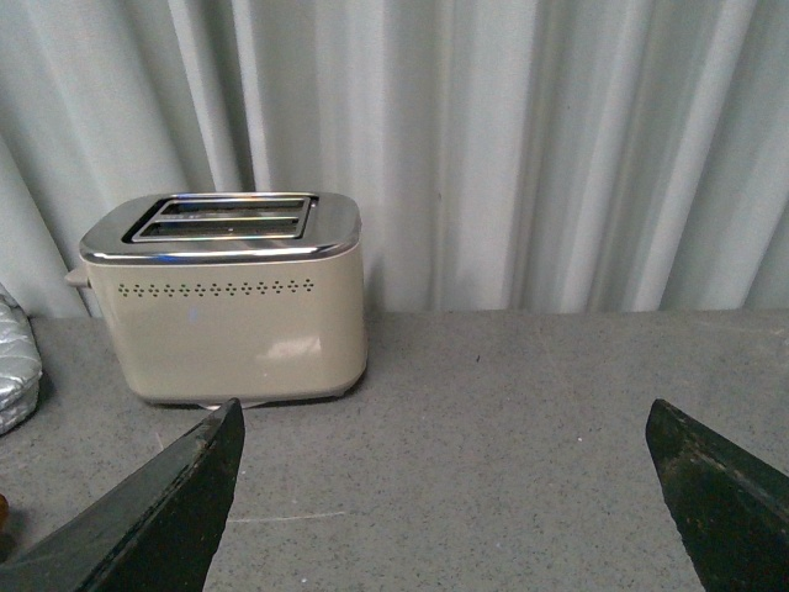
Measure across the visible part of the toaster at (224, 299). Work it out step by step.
Real size ≈ 23.8 cm
Opposite edges: (99, 301), (363, 297)
Size in the image = sqrt((363 - 99)^2 + (301 - 297)^2) = 264 px
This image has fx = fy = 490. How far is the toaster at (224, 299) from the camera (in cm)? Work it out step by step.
Depth = focal length * real size / size in the image = 490 * 23.8 / 264 = 44.2 cm
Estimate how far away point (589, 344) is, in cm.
61.1
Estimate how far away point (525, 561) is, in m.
0.364
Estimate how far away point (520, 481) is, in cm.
42.8
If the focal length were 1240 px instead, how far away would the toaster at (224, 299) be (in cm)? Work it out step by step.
Depth = focal length * real size / size in the image = 1240 * 23.8 / 264 = 111.8 cm
